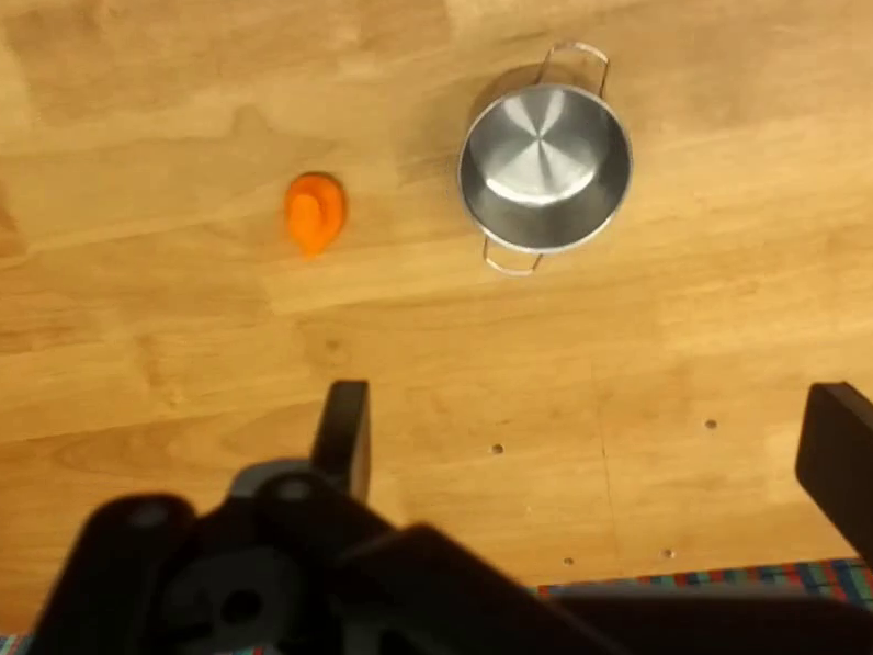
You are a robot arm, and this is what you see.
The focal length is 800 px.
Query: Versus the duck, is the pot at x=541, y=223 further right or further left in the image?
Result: right
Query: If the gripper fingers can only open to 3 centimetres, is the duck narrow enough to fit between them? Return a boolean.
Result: false
